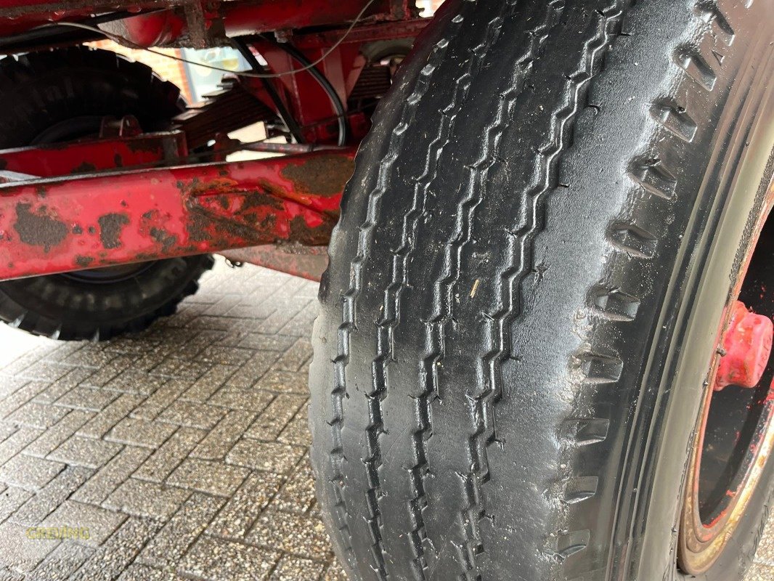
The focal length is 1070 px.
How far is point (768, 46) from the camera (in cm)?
154.8
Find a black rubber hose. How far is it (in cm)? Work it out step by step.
Location: (322, 83)
Endpoints: (261, 35), (348, 134)
Size in pixels = sqrt((348 - 261)^2 + (134 - 35)^2) = 132 px
Physical size ≈ 32.0 cm
Distance from the camera = focal length * physical size / size in pixels = 1070 * 32.0 / 132 = 259.4 cm
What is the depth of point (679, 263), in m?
1.50
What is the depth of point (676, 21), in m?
1.49
